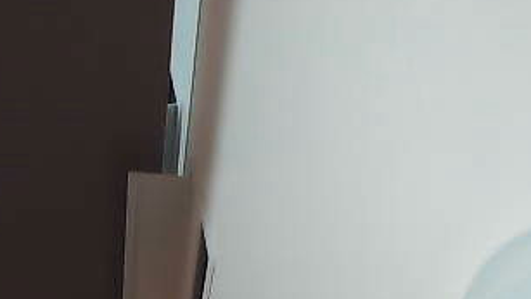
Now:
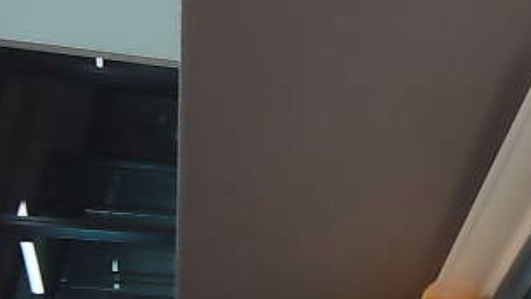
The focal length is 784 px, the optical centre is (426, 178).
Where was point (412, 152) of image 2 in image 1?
[40, 263]
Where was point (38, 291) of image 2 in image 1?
out of view
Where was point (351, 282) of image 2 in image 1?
out of view
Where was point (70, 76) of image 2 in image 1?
out of view
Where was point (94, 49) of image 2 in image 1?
out of view
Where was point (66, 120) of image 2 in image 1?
out of view
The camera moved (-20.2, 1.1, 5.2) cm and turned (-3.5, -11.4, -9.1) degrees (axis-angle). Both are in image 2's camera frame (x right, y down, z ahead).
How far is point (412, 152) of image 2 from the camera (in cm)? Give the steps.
Same point in image 1: (40, 263)
Lens distortion: small
Corrected for the turn = (40, 263) rotated by (3.5, 11.4, 9.1) degrees = (215, 165)
Disparity in x = 215 - 412 = -197 px
Pixels from centre = 215 - 426 = -211 px
Depth = (focal length * move right - pixels from centre * move ahead) / disparity = (784 * (-20.2) - (-211) * 5.2) / (-197) = (-15836.8 - (-1097.2)) / (-197) = -14739.6 / (-197) = 74.8 cm
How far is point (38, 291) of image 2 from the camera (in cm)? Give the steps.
Same point in image 1: out of view, so can't triangulate
Depth: about 535.5 cm
